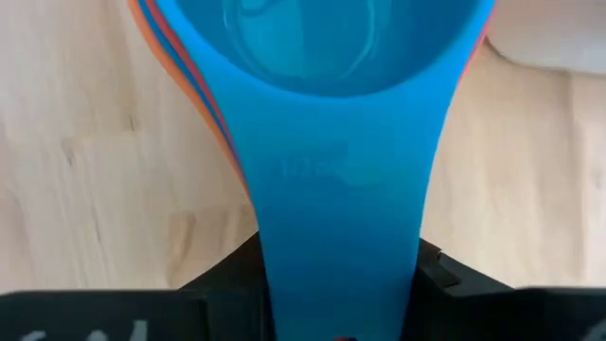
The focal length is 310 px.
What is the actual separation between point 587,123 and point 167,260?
194 mm

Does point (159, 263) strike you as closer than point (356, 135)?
No

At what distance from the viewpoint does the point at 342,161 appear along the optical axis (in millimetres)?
64

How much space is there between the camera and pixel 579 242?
143mm

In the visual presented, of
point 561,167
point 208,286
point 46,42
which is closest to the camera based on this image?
point 208,286

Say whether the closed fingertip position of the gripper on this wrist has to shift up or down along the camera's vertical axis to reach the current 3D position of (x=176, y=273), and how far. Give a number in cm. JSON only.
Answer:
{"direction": "down", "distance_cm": 2.1}

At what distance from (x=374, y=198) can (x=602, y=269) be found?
0.516 ft

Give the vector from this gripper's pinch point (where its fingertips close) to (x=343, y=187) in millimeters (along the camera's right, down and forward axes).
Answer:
(-2, -15, -44)

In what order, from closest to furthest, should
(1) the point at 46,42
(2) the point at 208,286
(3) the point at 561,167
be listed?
1. (2) the point at 208,286
2. (1) the point at 46,42
3. (3) the point at 561,167

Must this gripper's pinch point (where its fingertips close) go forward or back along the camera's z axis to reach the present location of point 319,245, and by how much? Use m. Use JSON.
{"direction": "back", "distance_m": 0.041}

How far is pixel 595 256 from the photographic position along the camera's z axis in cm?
14.5

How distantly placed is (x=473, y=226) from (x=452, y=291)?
0.300 ft

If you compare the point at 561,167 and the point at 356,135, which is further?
the point at 561,167

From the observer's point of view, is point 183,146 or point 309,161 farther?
point 183,146

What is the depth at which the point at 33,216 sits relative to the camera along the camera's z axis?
0.11 metres

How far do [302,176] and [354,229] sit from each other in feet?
0.05

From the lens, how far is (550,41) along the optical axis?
13.1cm

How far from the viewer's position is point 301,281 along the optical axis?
0.229 ft

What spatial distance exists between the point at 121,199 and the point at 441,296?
0.11m

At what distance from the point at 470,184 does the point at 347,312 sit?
9.2 cm

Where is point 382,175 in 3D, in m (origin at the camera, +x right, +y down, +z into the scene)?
(0.017, 0.001, 0.065)

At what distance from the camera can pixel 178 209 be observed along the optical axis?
117 mm

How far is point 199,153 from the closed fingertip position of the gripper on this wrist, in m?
0.06

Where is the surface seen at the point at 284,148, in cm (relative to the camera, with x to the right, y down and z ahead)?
(-0.4, -0.5, 6.3)

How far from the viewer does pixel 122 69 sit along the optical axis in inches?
4.41

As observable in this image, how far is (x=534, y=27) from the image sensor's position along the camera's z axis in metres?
0.13

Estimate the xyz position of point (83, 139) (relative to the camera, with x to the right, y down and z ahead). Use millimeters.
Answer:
(-80, -12, 111)
